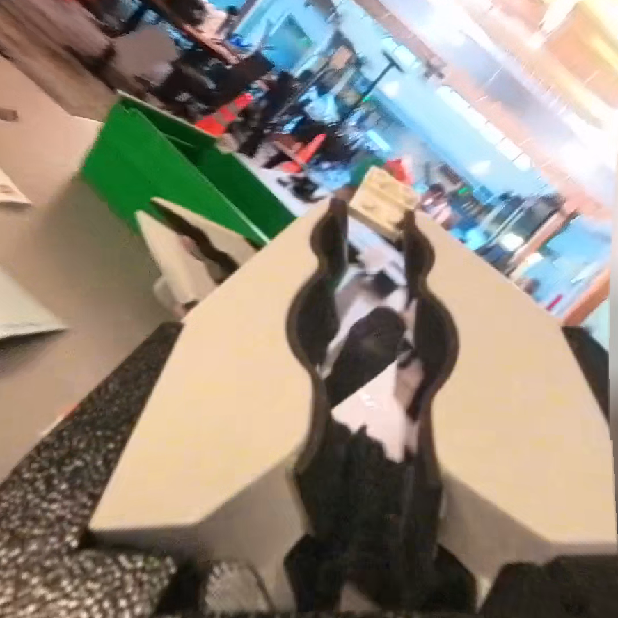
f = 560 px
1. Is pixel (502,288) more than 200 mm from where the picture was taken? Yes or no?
No
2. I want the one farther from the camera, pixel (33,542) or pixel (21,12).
Pixel (21,12)
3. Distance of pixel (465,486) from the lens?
69 mm
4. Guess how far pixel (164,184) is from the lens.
615 mm
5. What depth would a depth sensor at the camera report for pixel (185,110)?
4784 mm
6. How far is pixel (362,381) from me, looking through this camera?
364 mm
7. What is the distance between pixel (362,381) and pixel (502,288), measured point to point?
268 mm
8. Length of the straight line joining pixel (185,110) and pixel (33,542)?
5111 mm
